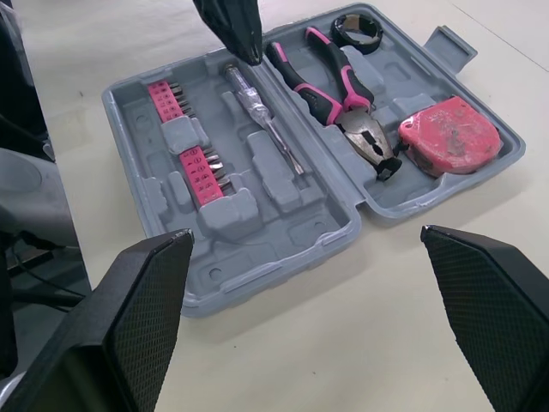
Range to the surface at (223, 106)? 0.27 metres
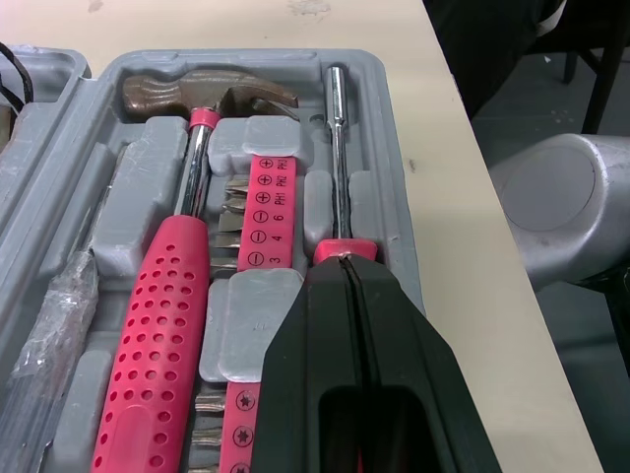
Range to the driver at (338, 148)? 0.13 metres
